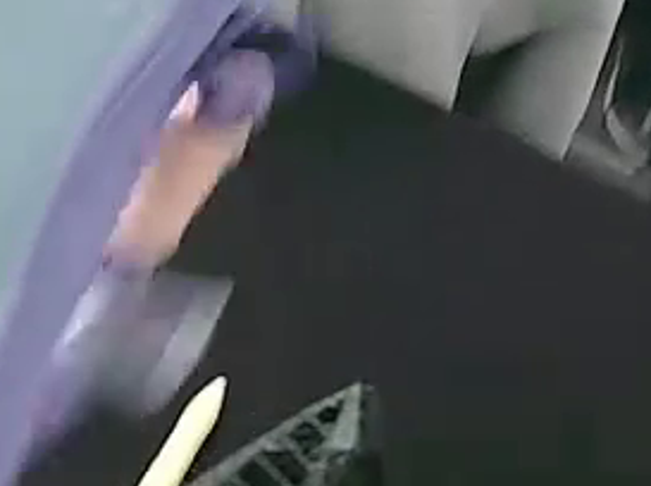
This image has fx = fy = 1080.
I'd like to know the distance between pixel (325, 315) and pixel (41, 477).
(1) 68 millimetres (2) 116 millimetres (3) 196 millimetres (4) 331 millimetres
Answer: 2
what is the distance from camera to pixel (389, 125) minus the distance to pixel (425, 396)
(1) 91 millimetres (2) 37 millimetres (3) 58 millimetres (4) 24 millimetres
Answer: 1
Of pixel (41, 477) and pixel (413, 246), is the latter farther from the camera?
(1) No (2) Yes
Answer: 2
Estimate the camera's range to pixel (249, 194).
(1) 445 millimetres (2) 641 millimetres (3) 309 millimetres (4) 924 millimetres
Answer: 1
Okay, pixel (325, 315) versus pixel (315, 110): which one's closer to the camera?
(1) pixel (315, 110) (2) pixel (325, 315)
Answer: 2
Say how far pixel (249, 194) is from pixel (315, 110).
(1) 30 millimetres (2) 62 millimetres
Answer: 2
